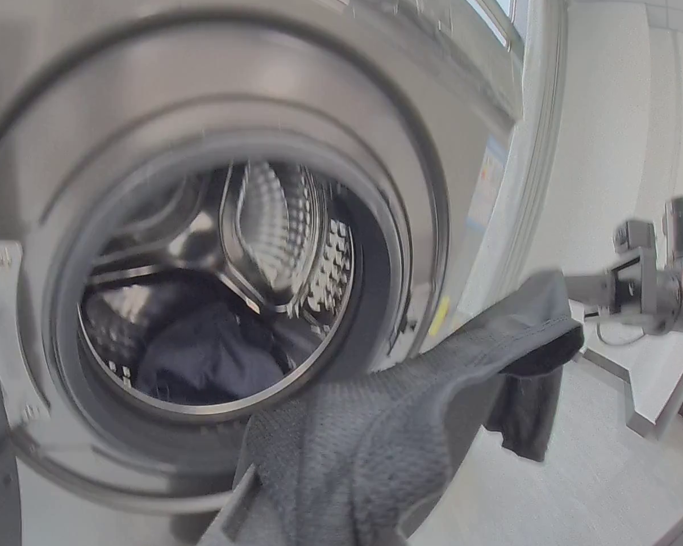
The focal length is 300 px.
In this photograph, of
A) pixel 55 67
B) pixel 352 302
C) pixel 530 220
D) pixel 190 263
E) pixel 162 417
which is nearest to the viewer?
pixel 55 67

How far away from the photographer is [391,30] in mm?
190

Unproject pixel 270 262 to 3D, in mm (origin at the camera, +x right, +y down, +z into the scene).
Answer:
(-134, -20, 548)

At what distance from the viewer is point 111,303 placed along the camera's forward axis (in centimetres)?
38.7

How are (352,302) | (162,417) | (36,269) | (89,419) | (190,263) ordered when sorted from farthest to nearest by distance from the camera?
(190,263) > (352,302) > (162,417) > (89,419) > (36,269)

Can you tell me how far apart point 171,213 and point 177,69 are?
0.307 meters

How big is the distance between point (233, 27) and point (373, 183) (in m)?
0.155

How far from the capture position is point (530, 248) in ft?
6.804

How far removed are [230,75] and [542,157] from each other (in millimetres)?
2252

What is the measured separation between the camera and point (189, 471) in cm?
23.0

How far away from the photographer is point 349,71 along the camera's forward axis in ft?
0.637

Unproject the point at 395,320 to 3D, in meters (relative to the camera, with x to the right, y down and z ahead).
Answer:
(0.060, 0.052, 0.329)

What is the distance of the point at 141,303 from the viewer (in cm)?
41.6

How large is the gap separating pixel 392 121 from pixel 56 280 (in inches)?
10.61

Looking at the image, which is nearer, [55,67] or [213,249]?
[55,67]

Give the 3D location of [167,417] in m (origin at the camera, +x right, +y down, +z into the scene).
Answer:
(-0.181, 0.157, 0.260)

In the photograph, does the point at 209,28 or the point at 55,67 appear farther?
the point at 209,28

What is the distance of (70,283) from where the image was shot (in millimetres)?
128

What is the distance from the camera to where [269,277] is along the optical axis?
56.0 centimetres

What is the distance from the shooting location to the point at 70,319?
133mm

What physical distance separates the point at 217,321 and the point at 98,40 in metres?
0.397

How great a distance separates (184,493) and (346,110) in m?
0.393
